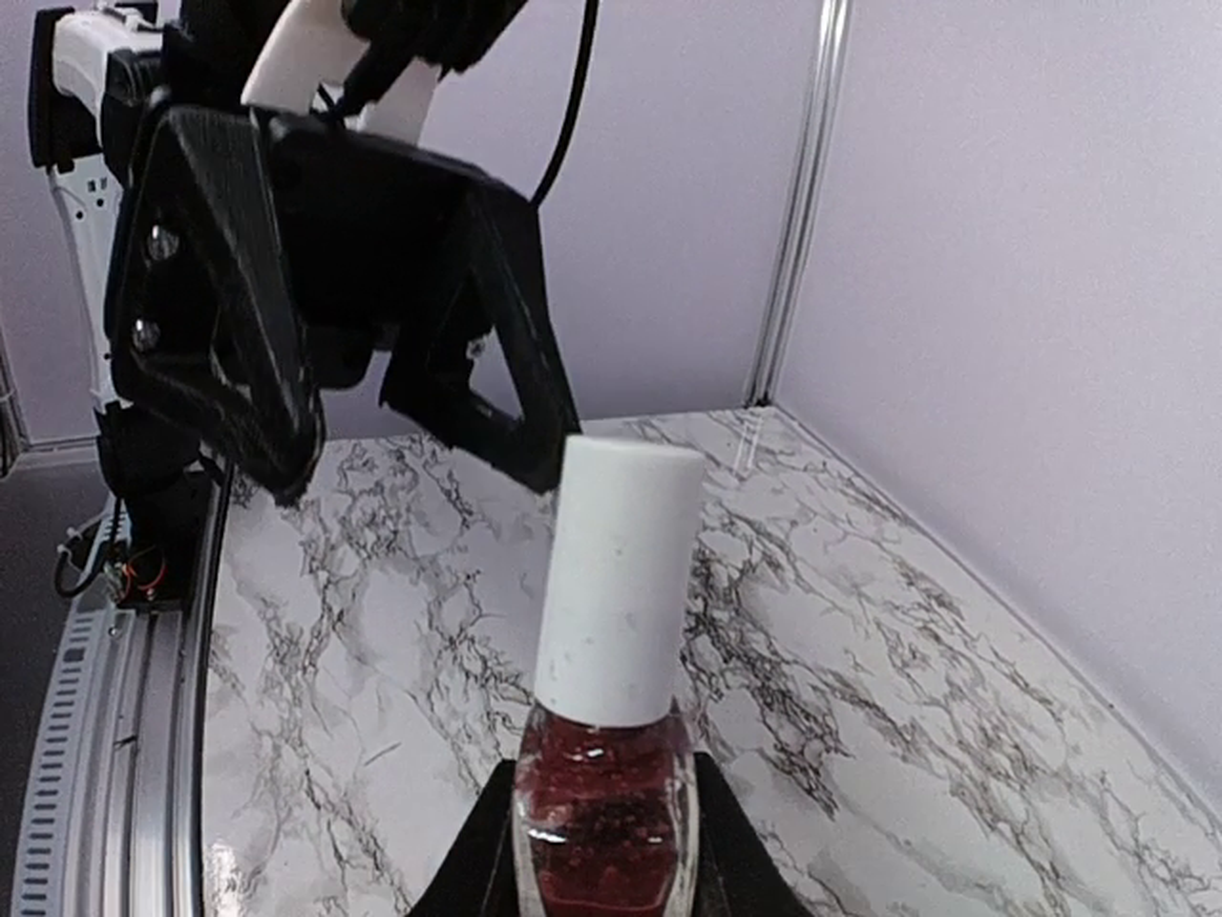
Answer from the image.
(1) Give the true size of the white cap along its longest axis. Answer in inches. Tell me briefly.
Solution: around 1.2 inches
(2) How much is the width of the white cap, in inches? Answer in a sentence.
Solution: That'd be about 0.6 inches.
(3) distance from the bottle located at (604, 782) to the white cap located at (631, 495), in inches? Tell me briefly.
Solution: Estimated: 1.2 inches.
